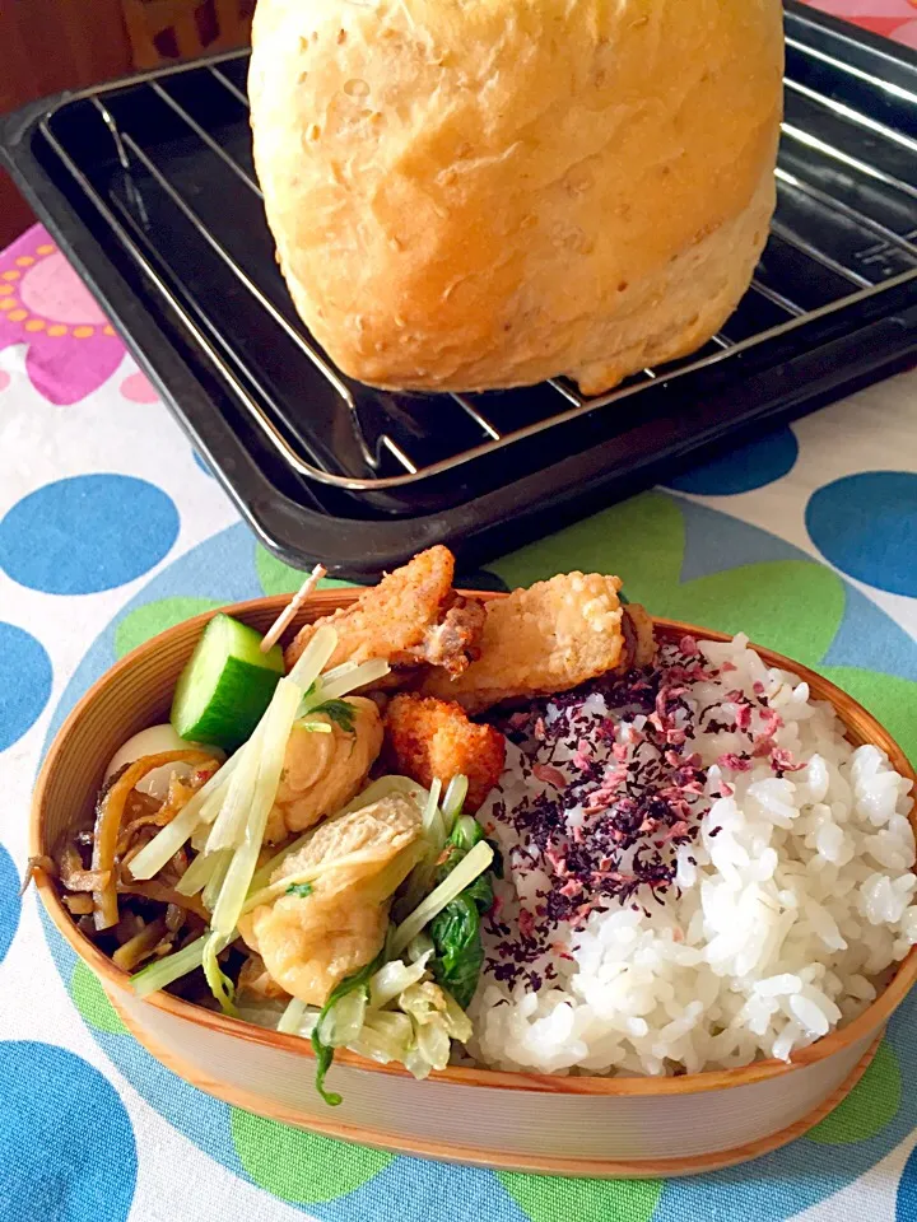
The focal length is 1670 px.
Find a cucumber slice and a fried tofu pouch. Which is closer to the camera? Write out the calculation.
Cucumber slice: at (226, 685), depth ≈ 32.2 cm
Fried tofu pouch: at (336, 899), depth ≈ 29.3 cm
Compare the depths: 29.3 < 32.2
Closer: fried tofu pouch
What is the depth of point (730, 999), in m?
0.30
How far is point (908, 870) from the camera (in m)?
0.31
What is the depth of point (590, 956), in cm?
30.0
